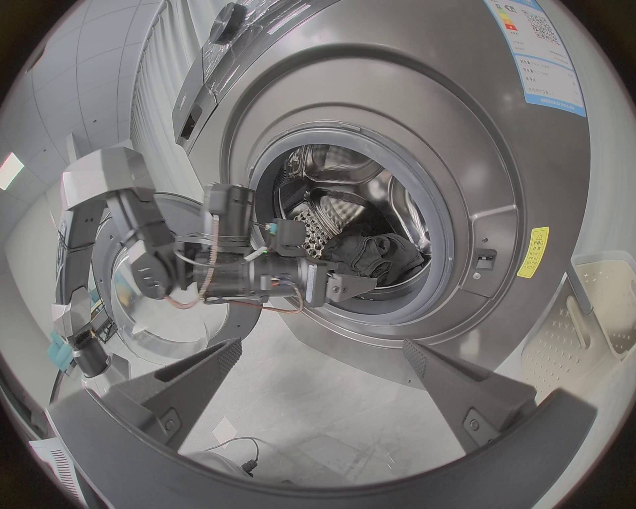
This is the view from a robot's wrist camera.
Prompt: depth from camera for the spot at x=269, y=213
Use centimeters. Use a full sentence.
Response: The photo places the spot at x=269, y=213 at a depth of 31.1 centimetres.

Prompt: Has the spot at x=281, y=138 got more than 30 centimetres of space between it and the camera? Reply YES or NO.
Response: NO.

Prompt: Which of the spot at x=298, y=326 and the spot at x=296, y=144 is at the front, depth-wise? Use a full sentence.
Response: The spot at x=298, y=326 and the spot at x=296, y=144 differ in depth, and the closer of them is the spot at x=296, y=144.

